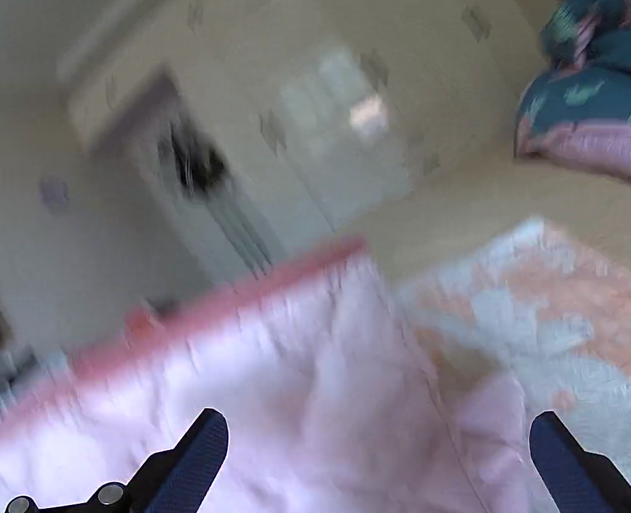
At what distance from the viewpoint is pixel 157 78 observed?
8.351ft

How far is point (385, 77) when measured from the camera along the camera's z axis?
2.326m

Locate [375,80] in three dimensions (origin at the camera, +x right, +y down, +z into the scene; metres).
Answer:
(0.355, -1.203, 2.344)

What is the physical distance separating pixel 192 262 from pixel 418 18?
2.817 metres

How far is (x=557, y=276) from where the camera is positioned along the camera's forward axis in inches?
16.22

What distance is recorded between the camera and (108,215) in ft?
9.091

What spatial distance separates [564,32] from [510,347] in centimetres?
92.1

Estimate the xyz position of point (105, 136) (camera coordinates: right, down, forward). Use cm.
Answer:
(-184.2, -108.1, 280.3)

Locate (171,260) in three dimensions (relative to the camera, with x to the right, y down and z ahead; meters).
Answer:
(-1.300, 0.006, 3.234)

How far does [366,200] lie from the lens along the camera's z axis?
2.607 meters

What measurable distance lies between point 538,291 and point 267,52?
8.377 feet

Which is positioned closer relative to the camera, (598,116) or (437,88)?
(598,116)

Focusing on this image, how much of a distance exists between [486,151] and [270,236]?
2.191 meters

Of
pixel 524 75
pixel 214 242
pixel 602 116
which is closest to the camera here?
pixel 602 116

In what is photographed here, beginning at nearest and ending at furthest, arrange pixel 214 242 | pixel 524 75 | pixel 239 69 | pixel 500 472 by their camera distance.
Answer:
pixel 500 472
pixel 524 75
pixel 239 69
pixel 214 242

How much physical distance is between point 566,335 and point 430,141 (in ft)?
7.632

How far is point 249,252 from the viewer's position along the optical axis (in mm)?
3453

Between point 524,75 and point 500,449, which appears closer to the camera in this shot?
point 500,449

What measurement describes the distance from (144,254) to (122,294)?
0.516m

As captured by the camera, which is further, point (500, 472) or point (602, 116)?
point (602, 116)

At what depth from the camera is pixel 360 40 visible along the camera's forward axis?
226.8 centimetres

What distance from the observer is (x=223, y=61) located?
96.17 inches

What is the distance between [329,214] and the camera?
2681 mm
